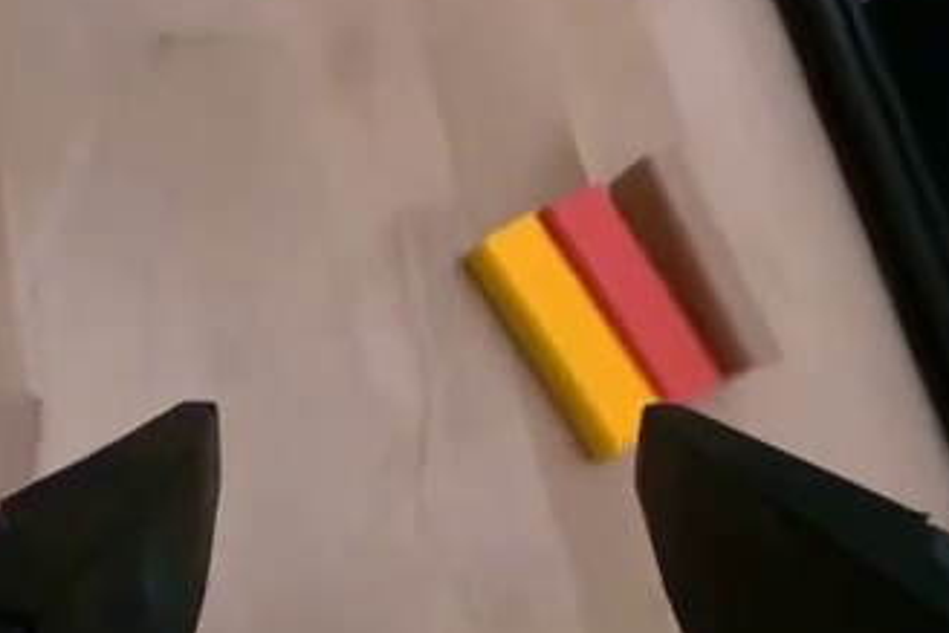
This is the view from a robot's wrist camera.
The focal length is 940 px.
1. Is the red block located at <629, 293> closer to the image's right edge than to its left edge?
Yes.
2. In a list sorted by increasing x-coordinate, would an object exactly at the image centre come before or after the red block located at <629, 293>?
Before.
